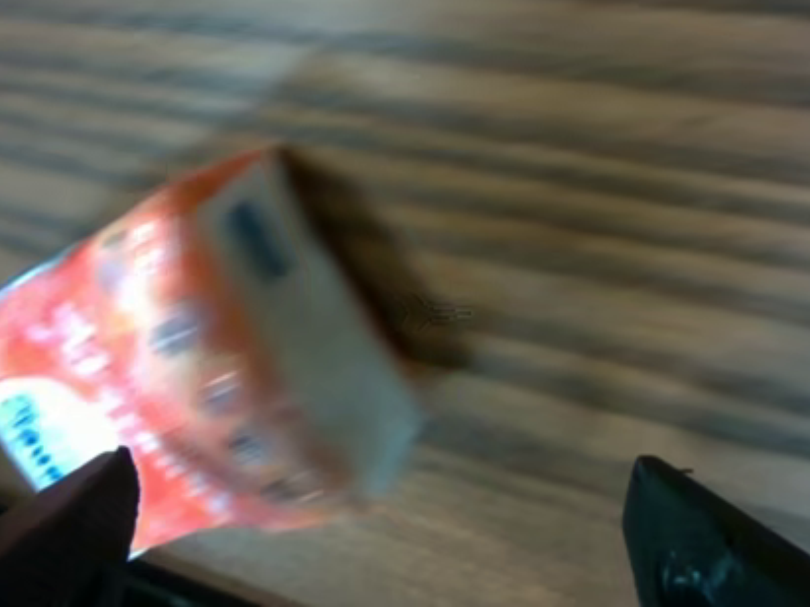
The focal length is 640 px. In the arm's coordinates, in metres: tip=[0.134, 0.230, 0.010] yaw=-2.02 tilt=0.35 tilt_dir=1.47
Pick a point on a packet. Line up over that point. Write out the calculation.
Packet: at (182, 343)
Spot straight below the gripper: (404, 425)
Gap right in the image ≈ -0.029 m
Gap up in the image ≈ 0.021 m
Image right, in the arm's axes = (cos(yaw), sin(yaw)) = (cos(-2.02), sin(-2.02)) = (-0.434, -0.901)
Image up, in the arm's axes = (-sin(yaw), cos(yaw)) = (0.901, -0.434)
Move = gap right × image right + gap up × image up = -0.029 × (-0.434, -0.901) + 0.021 × (0.901, -0.434) = (0.032, 0.017) m
New position = tip + move = (0.134, 0.230) + (0.032, 0.017) = (0.166, 0.247) m
Length of the move = √(0.032² + 0.017²) = 0.036 m
Already lined up (within 0.02 m)? 0.036 ≥ 0.02, so no
